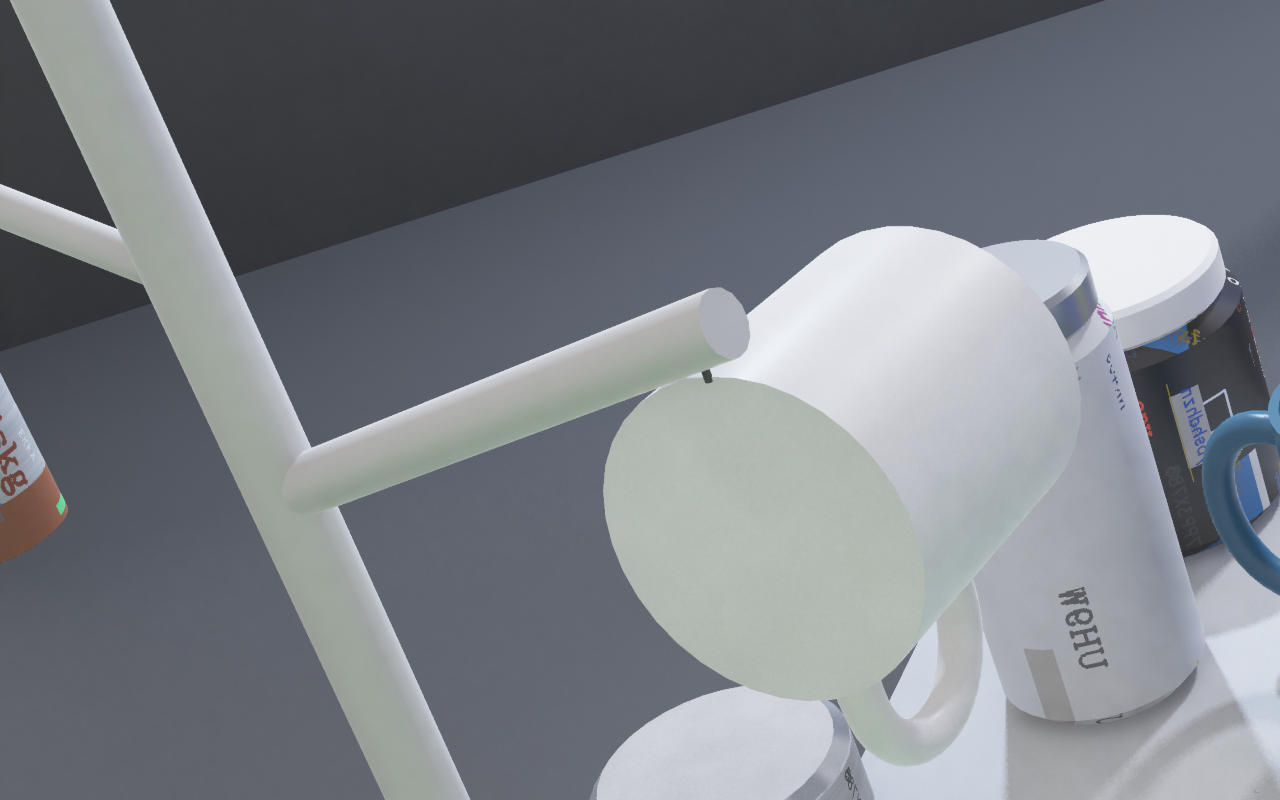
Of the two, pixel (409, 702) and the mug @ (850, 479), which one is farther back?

pixel (409, 702)

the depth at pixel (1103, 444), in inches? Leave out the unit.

27.2

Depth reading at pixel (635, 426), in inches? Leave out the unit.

18.0

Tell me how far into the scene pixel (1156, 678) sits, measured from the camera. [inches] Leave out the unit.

28.4

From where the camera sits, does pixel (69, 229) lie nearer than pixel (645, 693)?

yes

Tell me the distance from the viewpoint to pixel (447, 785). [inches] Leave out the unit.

21.6

